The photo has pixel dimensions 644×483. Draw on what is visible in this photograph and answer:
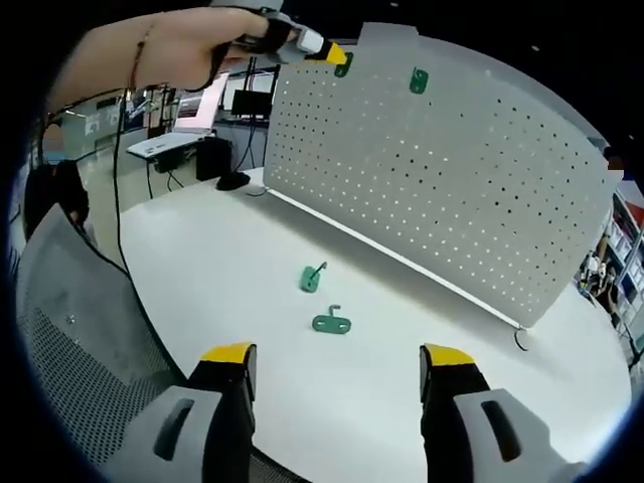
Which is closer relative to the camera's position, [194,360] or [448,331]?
[194,360]

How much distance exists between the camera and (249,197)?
47.8cm

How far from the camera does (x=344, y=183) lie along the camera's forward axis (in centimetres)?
39.3

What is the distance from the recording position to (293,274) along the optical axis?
30.5 centimetres

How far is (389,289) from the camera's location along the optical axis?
321 millimetres

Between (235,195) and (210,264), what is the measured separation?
9.90 inches

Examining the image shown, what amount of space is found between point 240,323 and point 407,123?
36.9cm

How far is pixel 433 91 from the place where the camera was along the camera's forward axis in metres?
0.235

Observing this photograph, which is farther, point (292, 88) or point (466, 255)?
point (292, 88)

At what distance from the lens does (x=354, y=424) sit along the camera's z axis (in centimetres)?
15.1

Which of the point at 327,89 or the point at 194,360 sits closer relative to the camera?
the point at 194,360

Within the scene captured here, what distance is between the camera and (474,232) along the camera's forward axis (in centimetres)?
29.2

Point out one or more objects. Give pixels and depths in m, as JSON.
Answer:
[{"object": "white perforated mounting plate", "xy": [453, 191], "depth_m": 0.289}, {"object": "white table", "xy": [220, 272], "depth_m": 0.274}]

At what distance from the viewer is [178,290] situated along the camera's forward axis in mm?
225

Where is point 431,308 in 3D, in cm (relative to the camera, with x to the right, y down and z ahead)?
(15.2, 9.7, 30.2)

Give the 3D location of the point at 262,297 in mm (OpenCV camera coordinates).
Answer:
(-94, 65, 258)

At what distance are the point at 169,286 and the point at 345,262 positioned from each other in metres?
0.280

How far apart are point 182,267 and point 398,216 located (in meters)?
0.365
